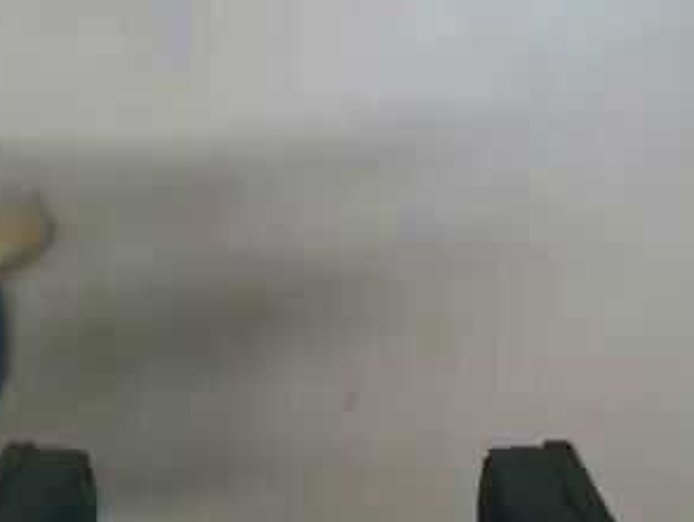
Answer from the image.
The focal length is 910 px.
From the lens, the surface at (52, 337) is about 23.6 inches away.
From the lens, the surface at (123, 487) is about 24.4 inches away.
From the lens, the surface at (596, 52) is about 21.3 inches away.
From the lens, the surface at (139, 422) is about 24.0 inches away.
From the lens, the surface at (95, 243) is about 23.0 inches away.
